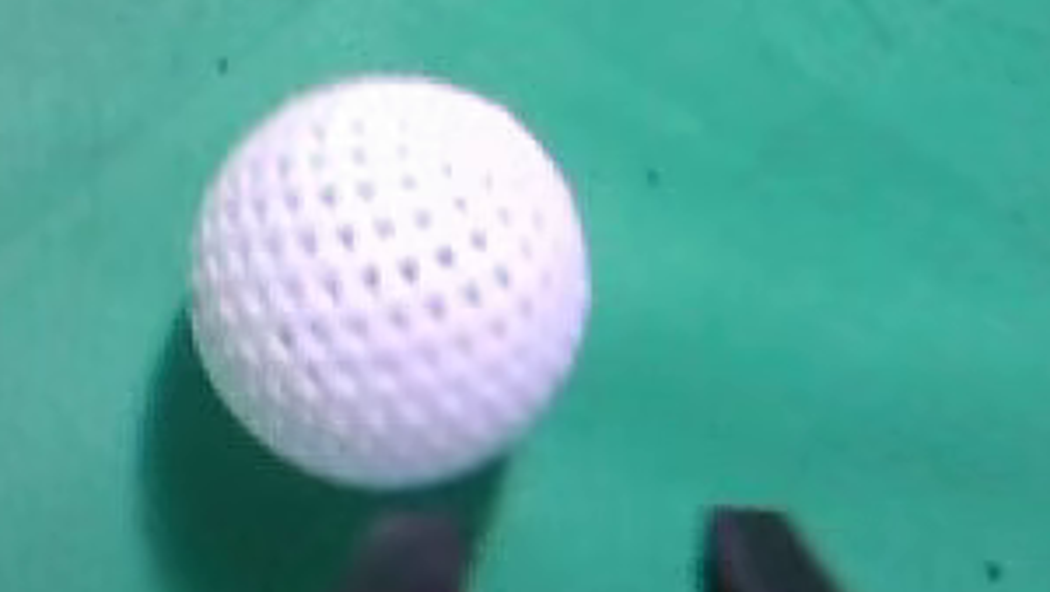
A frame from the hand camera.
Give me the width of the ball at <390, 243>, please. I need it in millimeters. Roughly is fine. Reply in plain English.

That'd be about 37 millimeters.

